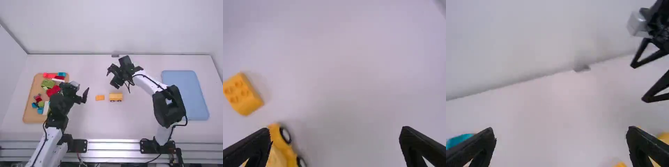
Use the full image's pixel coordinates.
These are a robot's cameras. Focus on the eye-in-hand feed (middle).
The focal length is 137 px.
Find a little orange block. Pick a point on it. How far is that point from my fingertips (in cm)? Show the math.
Where the fingertips would meet: at (335, 135), depth ≈ 9.5 cm
Little orange block: at (244, 95), depth ≈ 19.1 cm
Forward = object depth − fingertip depth = 19.1 − 9.5 = 9.6 cm
Right of the fingertips ≈ -12.9 cm
Down from the fingertips ≈ -2.0 cm
Total distance = √(forward² + right² + down²) = √(9.6² + (-12.9)² + (-2.0)²) = 16.2 cm
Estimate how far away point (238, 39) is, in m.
0.223
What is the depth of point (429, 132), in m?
0.223
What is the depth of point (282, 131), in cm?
18.8
